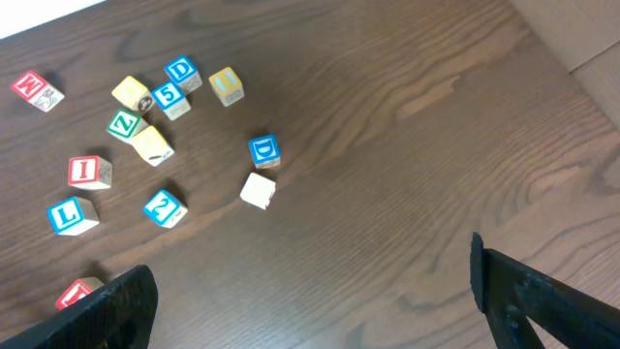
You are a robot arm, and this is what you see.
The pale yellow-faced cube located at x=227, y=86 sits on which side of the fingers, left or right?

left

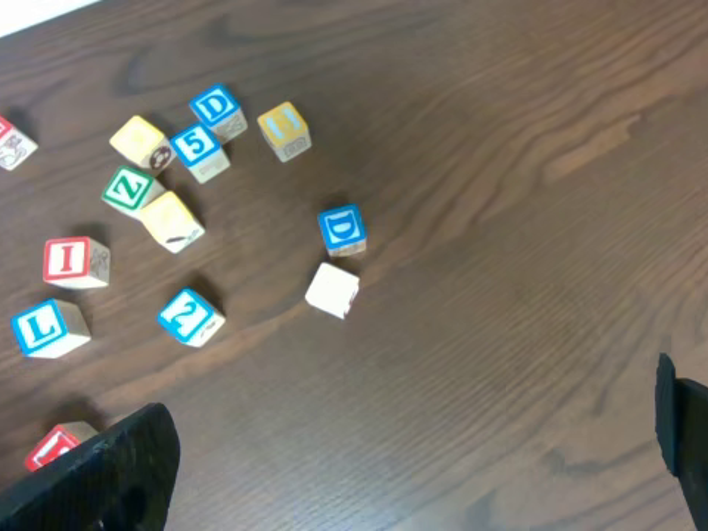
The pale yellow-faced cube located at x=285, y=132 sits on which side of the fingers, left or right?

left

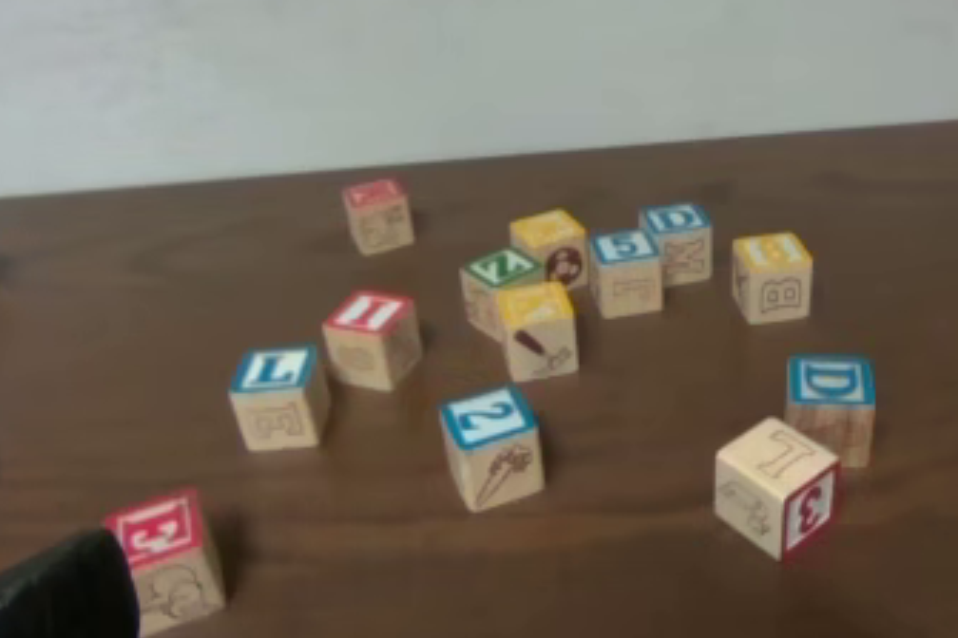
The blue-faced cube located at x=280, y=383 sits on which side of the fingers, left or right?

left

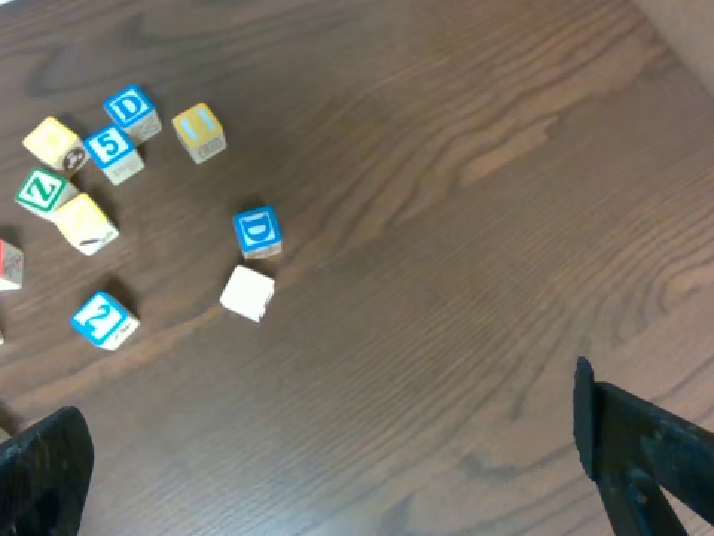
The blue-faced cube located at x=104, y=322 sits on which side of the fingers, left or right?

left

